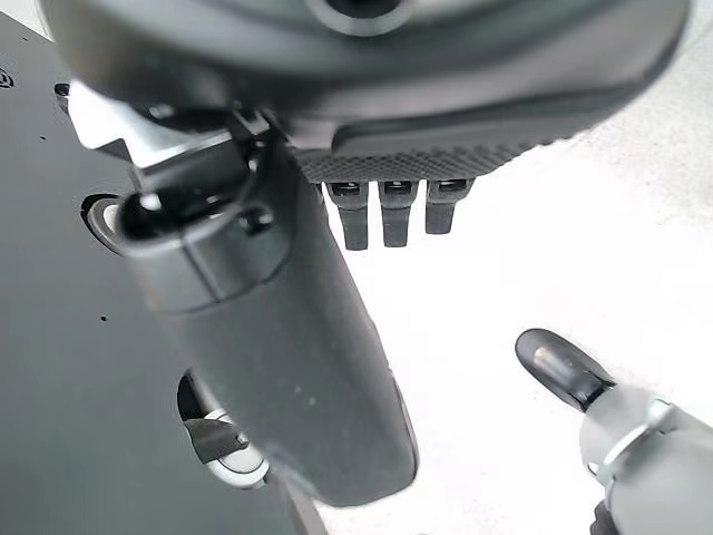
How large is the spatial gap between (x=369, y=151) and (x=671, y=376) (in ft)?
1.757

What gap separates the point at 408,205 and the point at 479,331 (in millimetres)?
406

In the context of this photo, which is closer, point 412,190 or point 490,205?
point 412,190

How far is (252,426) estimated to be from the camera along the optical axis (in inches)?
2.85

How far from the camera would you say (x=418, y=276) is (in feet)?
1.764

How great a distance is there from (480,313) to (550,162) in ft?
0.797

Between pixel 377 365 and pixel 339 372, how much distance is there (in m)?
0.014

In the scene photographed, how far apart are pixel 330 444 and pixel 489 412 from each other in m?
0.468

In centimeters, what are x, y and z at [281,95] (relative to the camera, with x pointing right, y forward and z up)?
(-1.1, 4.9, 2.7)

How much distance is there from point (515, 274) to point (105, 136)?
20.14 inches

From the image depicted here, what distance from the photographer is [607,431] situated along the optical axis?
0.910ft

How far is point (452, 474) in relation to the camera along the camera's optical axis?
478 mm

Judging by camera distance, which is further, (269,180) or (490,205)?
(490,205)

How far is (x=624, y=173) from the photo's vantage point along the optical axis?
44.8cm

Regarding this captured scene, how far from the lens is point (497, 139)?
6.2 cm

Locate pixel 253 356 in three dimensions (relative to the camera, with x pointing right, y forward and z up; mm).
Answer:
(-19, 63, -15)

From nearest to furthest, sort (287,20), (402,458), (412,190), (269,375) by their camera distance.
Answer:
(287,20)
(269,375)
(402,458)
(412,190)

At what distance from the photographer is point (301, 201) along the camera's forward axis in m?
0.064

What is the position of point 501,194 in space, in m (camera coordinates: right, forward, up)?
(0.225, 0.505, 0.126)

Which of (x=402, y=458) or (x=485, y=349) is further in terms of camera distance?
(x=485, y=349)

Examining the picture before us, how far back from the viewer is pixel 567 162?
0.477 metres

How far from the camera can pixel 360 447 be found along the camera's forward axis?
83 millimetres

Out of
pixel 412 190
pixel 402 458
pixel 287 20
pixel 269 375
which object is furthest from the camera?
pixel 412 190
